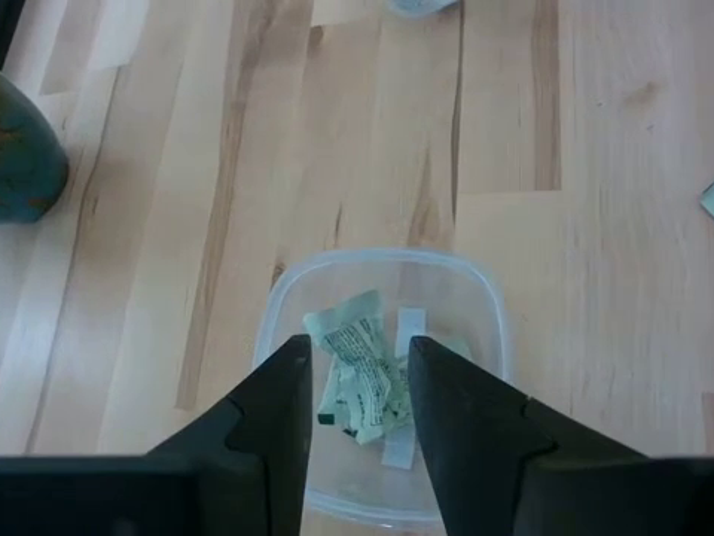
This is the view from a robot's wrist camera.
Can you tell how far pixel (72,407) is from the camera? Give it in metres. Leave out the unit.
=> 0.25
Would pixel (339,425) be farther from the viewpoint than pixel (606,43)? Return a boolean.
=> false
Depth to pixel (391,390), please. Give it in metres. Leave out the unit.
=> 0.19
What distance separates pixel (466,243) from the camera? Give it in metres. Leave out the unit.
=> 0.21
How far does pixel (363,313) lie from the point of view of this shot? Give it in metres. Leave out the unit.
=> 0.19
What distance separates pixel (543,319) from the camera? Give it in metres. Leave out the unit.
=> 0.20
